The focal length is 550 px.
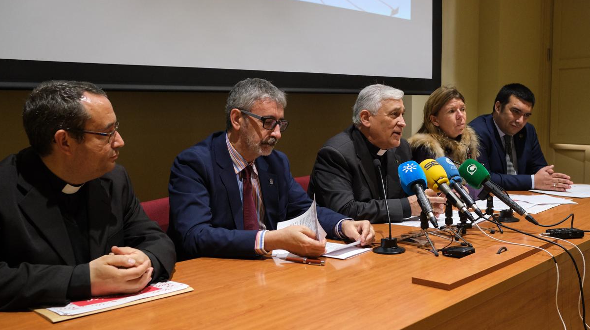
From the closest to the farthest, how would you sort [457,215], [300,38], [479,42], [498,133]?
1. [457,215]
2. [300,38]
3. [498,133]
4. [479,42]

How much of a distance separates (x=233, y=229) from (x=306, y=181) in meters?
1.00

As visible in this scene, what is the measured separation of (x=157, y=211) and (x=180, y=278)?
2.42 feet

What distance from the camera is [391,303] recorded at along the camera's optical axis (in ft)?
5.00

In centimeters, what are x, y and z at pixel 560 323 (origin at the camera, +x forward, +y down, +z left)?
(213, 61, -102)

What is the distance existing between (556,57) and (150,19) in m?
4.51

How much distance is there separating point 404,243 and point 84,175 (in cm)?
124

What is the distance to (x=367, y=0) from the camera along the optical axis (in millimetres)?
3758

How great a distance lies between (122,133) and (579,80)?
4630 mm

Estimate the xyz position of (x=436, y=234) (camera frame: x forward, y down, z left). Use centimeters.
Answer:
(237, 30, -60)

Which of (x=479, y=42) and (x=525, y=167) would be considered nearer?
(x=525, y=167)

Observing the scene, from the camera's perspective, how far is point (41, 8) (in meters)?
2.33

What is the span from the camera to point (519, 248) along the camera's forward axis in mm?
2081

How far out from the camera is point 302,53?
133 inches

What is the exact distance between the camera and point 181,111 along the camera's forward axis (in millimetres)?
3042

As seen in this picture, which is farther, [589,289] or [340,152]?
[340,152]

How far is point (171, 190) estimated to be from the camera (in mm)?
2227

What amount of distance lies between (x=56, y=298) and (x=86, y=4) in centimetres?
150

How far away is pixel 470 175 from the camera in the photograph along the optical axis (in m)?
2.32

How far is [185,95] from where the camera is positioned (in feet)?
10.0

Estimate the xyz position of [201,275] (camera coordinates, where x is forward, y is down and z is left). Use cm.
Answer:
(180, 36, 31)

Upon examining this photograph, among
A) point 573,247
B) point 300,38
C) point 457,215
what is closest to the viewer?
point 573,247

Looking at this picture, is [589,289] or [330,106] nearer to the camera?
[589,289]
